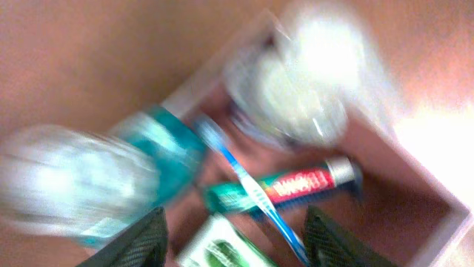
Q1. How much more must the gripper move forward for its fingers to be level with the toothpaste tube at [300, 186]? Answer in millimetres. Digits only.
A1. 116

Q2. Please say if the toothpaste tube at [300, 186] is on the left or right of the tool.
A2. right

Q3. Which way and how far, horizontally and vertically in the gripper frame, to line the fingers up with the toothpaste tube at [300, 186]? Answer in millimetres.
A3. right by 61 and down by 76

